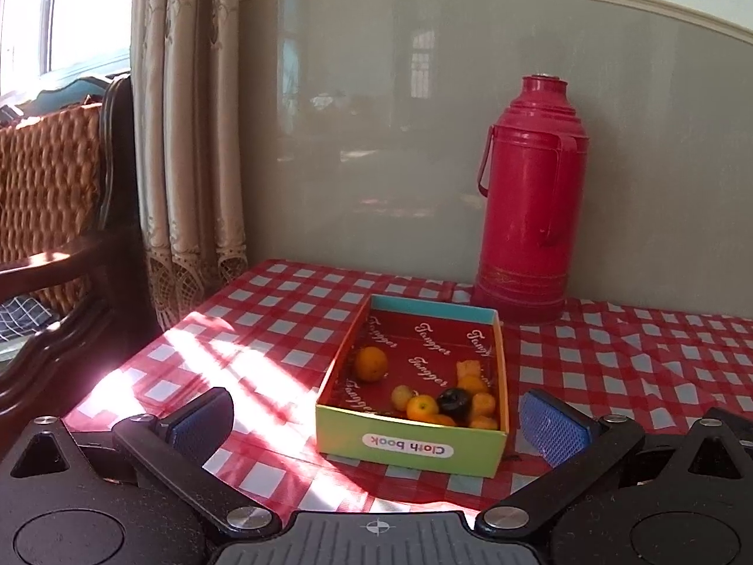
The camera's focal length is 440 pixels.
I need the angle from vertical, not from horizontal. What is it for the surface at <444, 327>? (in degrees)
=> 8°
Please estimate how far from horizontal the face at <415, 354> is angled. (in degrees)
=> 2°
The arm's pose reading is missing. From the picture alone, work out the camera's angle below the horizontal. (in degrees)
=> 23°
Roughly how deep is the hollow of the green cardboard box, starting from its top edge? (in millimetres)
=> 53 mm
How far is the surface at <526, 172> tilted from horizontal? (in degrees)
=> 87°
